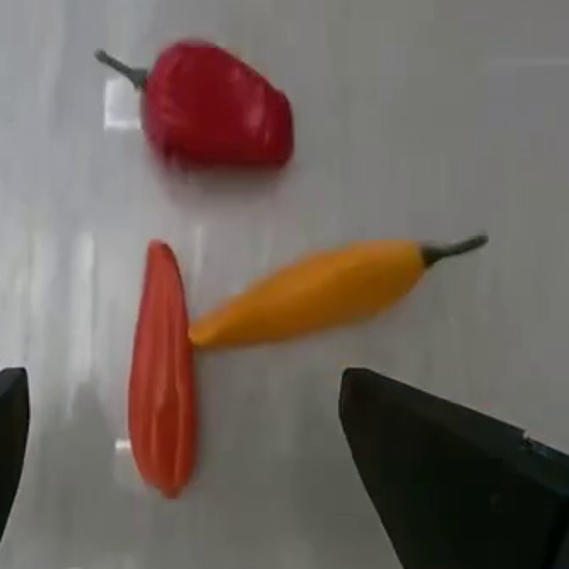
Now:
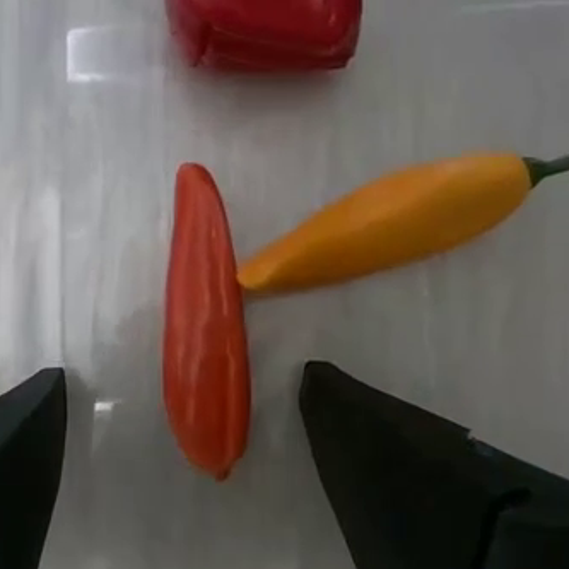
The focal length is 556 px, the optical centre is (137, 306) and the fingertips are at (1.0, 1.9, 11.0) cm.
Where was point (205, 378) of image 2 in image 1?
[160, 415]
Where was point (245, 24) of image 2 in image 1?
[199, 139]
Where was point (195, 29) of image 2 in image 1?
[163, 141]
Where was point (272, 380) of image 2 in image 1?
[217, 419]
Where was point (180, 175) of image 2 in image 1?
[149, 249]
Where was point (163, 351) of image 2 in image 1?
[128, 392]
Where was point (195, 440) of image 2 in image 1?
[153, 464]
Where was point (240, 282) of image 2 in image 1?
[190, 339]
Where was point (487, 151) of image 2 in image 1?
[394, 236]
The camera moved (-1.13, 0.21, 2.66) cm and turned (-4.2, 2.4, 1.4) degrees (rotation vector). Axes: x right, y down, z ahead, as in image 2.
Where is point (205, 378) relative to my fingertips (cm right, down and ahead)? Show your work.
In image 1: (160, 415)
Lens distortion: small
Without the rotation = (160, 415) rotated by (4.2, -2.4, -1.4) degrees = (139, 373)
Shift in x = 139 − 205 = -66 px
Pixels from centre = 139 − 137 = 2 px
Depth = (focal length × move right − pixels from centre × move ahead) ÷ shift = (556 × (-1.13) − 2 × 2.66) ÷ (-66) = (-628.28 − 5.32) ÷ (-66) = -633.6 ÷ (-66) = 9.6 cm
Right of the camera = (x − centre x) × depth ÷ focal length = (205 − 137) × 9.6 ÷ 556 = 1.2 cm
Down from the camera = (y − centre y) × depth ÷ focal length = (378 − 306) × 9.6 ÷ 556 = 1.2 cm
Offset = (right, down, depth) − fingertips = (1.2, 1.2, 9.6) − (1.0, 1.9, 11.0) = (0.2, -0.7, -1.4) cm
Between the fingers? maybe
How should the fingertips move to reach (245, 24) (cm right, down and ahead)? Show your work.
In image 1: (199, 139)
Lens distortion: small
Without the rotation = (199, 139) rotated by (4.2, -2.4, -1.4) degrees = (172, 93)
Shift in x = 172 − 245 = -73 px
Pixels from centre = 172 − 137 = 35 px
Depth = (focal length × move right − pixels from centre × move ahead) ÷ shift = (556 × (-1.13) − 35 × 2.66) ÷ (-73) = (-628.28 − 93.1) ÷ (-73) = -721.38 ÷ (-73) = 9.9 cm
Right of the camera = (x − centre x) × depth ÷ focal length = (245 − 137) × 9.9 ÷ 556 = 1.9 cm
Down from the camera = (y − centre y) × depth ÷ focal length = (24 − 306) × 9.9 ÷ 556 = -5.0 cm
Offset = (right, down, depth) − fingertips = (1.9, -5.0, 9.9) − (1.0, 1.9, 11.0) = (0.9, -6.9, -1.1) cm
Between the fingers? no
